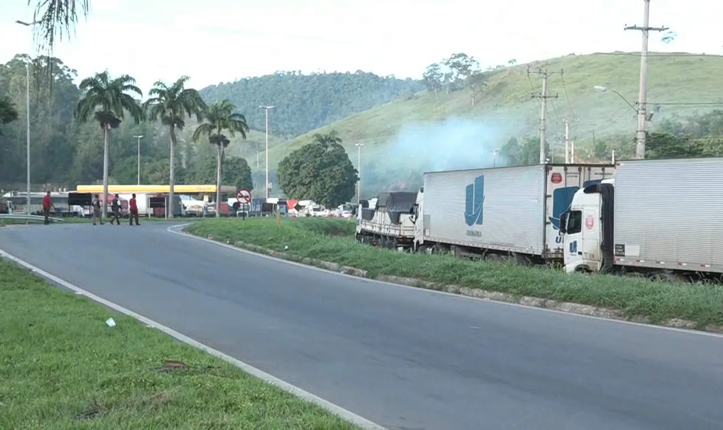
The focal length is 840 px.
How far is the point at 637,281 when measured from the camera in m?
16.2

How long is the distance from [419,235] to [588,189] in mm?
12010

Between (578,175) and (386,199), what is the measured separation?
1797cm

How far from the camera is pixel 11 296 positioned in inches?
554

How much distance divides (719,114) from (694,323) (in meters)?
71.2

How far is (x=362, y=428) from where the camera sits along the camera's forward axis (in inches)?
264

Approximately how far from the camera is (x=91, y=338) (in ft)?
33.1

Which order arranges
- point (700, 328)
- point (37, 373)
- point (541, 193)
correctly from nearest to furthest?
1. point (37, 373)
2. point (700, 328)
3. point (541, 193)

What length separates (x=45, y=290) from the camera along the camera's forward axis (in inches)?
606

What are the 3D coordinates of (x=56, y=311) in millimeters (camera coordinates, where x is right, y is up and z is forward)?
(-4486, -1409, 12367)

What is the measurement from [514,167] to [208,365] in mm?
16993

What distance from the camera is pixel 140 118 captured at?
199ft

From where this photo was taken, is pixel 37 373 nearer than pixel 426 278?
Yes

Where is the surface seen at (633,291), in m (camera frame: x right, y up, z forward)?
(4.78, -1.34, 14.80)

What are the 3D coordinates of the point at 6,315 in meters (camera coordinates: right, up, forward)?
(-4.87, -1.38, 11.56)

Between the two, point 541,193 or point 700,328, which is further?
point 541,193

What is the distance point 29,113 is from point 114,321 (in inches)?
1431

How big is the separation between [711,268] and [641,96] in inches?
547

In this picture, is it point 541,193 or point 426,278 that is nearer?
point 426,278

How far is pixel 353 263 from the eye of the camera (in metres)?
22.7

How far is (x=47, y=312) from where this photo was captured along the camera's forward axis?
39.9 feet

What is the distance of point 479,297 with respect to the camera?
57.5 feet

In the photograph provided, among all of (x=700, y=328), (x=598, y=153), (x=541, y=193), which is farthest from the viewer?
(x=598, y=153)
